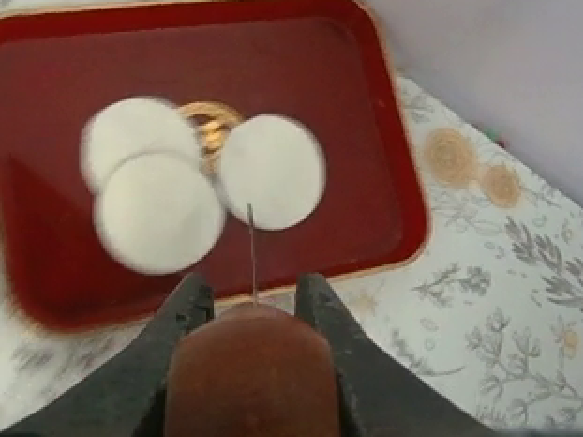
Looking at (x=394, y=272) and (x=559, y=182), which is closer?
(x=394, y=272)

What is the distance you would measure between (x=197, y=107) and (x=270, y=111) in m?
0.044

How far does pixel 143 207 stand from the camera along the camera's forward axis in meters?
0.423

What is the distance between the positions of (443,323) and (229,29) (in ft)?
0.701

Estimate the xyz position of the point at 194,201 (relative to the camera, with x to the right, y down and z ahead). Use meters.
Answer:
(-0.053, -0.009, 0.434)

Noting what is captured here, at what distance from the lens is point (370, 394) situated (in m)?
0.090

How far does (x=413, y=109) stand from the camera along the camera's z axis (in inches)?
20.07

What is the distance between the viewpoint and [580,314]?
0.526 metres

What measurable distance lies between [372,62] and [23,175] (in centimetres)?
21.6

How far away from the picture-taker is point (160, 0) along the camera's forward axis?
434 mm

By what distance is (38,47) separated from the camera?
1.382ft

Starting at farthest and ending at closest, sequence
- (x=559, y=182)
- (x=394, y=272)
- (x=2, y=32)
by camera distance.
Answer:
1. (x=559, y=182)
2. (x=394, y=272)
3. (x=2, y=32)

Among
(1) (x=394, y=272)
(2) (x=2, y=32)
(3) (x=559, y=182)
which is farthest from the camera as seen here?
(3) (x=559, y=182)

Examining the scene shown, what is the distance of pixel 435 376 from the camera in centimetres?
47.7

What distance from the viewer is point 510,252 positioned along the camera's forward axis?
0.515 metres

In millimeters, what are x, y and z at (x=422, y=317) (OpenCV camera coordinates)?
(76, 58, 481)

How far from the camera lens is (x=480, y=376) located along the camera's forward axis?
0.488 m

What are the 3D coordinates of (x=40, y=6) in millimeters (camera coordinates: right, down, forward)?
(-136, -115, 430)

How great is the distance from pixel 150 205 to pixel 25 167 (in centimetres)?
6.7

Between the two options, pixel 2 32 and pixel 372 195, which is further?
pixel 372 195

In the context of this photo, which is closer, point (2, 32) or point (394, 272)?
point (2, 32)

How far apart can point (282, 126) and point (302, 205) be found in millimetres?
46

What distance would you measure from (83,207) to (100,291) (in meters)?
0.044
